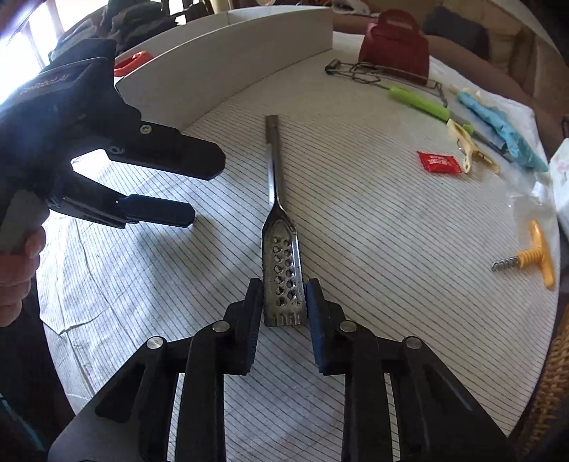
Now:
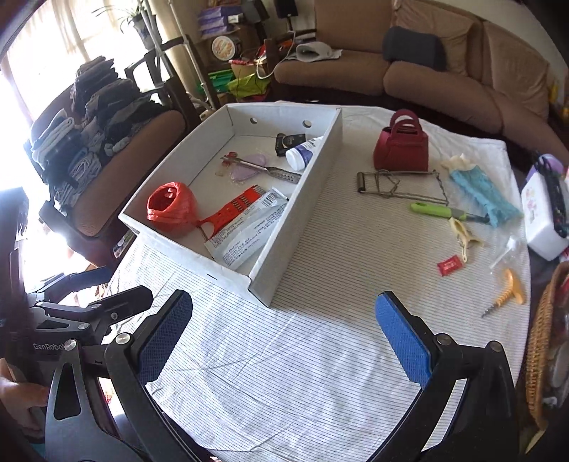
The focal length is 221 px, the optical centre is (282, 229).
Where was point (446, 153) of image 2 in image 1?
[458, 86]
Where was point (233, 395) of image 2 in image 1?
[75, 251]
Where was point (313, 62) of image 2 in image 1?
[346, 14]
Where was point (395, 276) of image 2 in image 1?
[339, 142]
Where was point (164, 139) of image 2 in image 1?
hidden
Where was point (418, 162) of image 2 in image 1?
[412, 62]
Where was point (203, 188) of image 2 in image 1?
hidden
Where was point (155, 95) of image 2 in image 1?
[181, 18]
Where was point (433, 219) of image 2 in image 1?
[423, 114]
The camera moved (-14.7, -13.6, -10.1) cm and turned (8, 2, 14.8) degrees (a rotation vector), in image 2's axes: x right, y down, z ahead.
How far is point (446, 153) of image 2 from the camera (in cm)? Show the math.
In image 1: (458, 86)
Lens distortion: too large to triangulate
Depth by eye ≈ 41.9 cm
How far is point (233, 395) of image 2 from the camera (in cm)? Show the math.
In image 1: (75, 251)
Lens distortion: too large to triangulate
Depth by eye ≈ 24.4 cm
